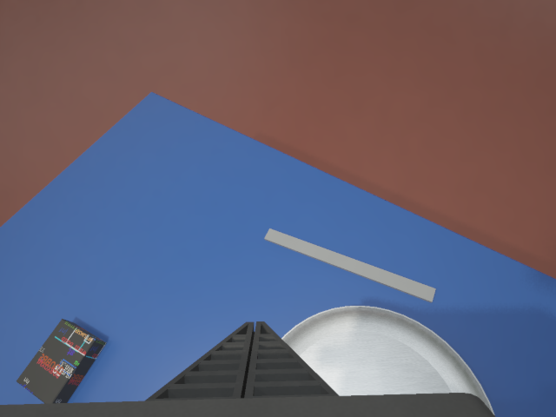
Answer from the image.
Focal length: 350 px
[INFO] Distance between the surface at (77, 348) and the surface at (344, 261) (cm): 25.8
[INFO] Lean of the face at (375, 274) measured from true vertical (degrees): 90
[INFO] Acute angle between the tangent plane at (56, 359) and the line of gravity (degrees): 90
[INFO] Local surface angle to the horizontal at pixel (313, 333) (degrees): 21
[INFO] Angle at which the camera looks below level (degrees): 58
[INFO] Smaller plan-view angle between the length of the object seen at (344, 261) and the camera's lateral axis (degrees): 26
